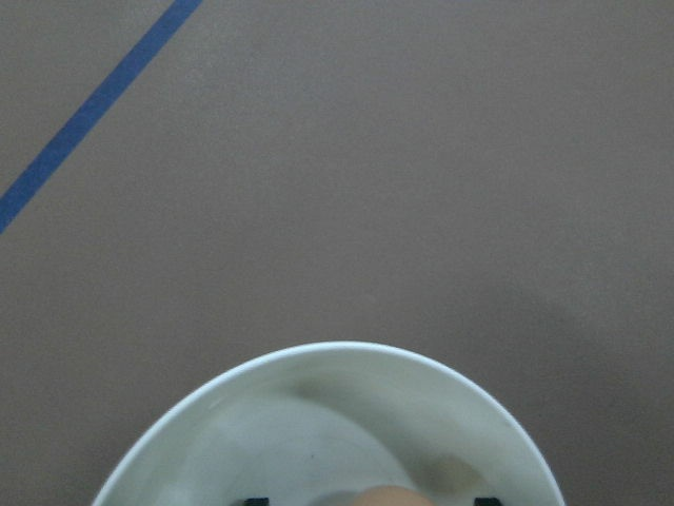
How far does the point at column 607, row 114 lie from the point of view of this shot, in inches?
Its depth is about 8.1 inches.
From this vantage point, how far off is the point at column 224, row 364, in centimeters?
17.5 centimeters or so.
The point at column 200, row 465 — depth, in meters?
Close to 0.163 meters.
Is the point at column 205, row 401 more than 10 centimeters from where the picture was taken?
yes
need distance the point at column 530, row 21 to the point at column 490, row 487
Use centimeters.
That's roughly 19.3 centimeters.
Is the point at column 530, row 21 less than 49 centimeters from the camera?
yes
